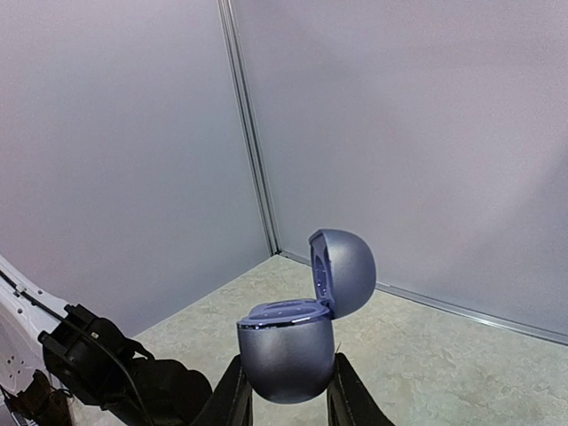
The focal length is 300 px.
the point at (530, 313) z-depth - 43.3 centimetres
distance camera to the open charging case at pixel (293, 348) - 7.8 centimetres
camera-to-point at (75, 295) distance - 58.9 centimetres
